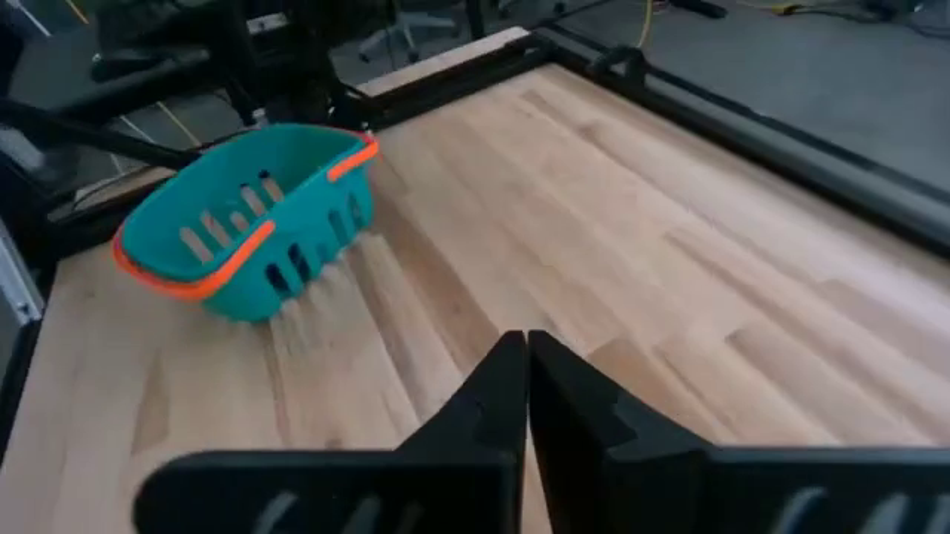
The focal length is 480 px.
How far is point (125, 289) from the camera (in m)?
0.521
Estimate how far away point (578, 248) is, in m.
0.454
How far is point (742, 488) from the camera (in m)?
0.034
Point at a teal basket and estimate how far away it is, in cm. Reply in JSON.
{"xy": [235, 208], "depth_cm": 52.7}
